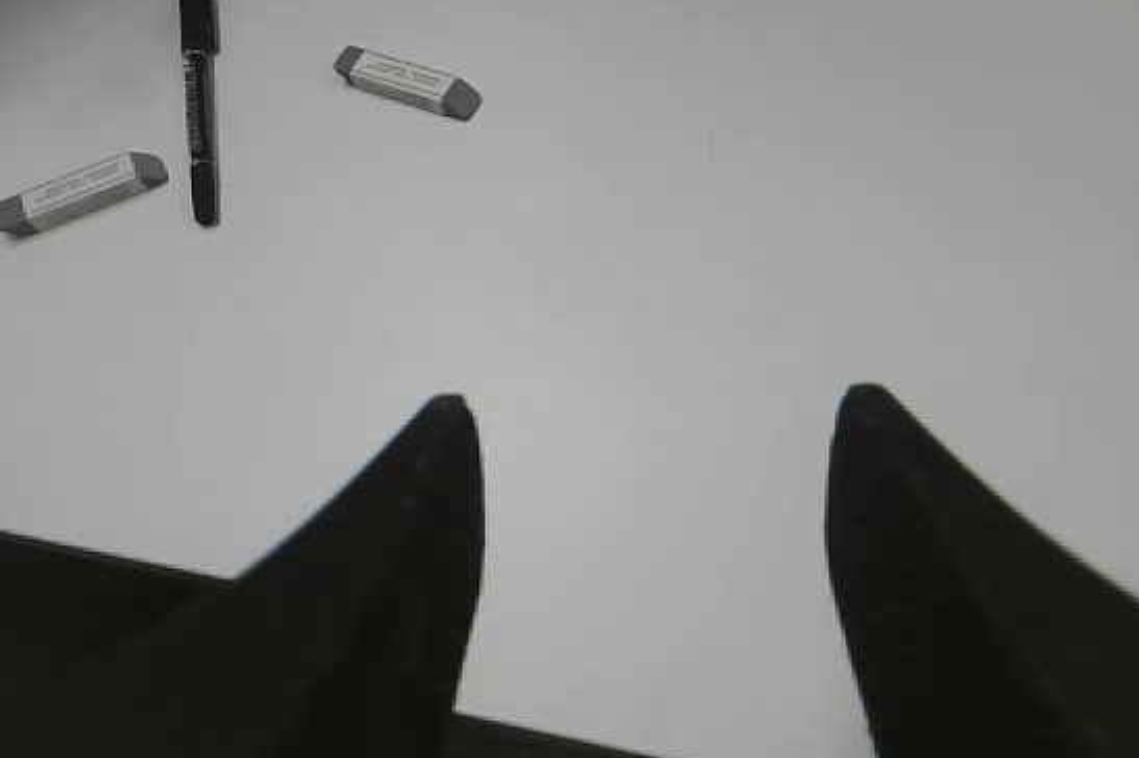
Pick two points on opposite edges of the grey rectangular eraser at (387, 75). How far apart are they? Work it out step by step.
Real span ~ 6.6 cm
Edges: (338, 60), (479, 105)
Span in the image = sqrt((479 - 338)**2 + (105 - 60)**2) = 148 px
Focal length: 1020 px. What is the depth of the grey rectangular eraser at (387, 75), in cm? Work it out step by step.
Distance from the camera = focal length * real span / span in the image = 1020 * 6.6 / 148 = 45.5 cm
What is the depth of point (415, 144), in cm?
44.3
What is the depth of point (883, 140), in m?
0.440
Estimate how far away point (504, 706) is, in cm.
32.5
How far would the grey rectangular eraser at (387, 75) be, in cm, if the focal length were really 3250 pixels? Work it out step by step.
Distance from the camera = focal length * real span / span in the image = 3250 * 6.6 / 148 = 144.9 cm
